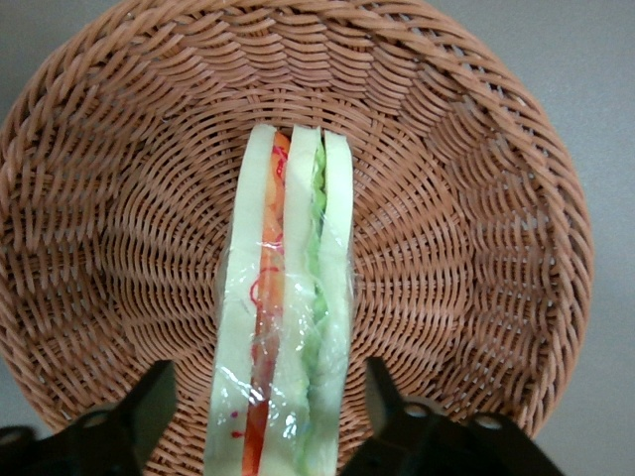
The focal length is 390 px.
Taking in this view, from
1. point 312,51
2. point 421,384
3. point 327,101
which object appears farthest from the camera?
point 421,384

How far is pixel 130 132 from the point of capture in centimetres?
19.8

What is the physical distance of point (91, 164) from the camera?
19.7 cm

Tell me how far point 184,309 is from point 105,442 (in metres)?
0.14

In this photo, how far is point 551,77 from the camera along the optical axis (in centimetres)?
20.1

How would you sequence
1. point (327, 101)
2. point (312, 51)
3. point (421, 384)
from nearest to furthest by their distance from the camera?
point (312, 51) → point (327, 101) → point (421, 384)

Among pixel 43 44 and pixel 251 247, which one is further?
pixel 43 44

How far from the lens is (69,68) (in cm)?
15.5

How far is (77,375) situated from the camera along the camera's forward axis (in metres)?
0.22

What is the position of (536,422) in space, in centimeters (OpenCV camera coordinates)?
(10.7, 8.9, 19.0)

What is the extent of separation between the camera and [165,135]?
204 millimetres

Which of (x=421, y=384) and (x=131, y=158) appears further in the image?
(x=421, y=384)

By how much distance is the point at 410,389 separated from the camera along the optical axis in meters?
0.24

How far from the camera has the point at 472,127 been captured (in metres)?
0.17

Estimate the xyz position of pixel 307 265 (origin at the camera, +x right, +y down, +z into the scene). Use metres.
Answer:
(-0.005, 0.008, 0.145)

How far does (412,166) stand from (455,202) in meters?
0.03

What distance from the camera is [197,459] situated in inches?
9.46

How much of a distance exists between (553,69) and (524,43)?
21mm

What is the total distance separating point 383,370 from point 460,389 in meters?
0.11

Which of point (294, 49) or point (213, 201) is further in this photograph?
point (213, 201)

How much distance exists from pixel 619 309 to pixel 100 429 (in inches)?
10.84

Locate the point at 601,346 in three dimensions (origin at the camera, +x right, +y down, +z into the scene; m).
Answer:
(0.177, 0.065, 0.241)

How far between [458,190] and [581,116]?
0.08 metres
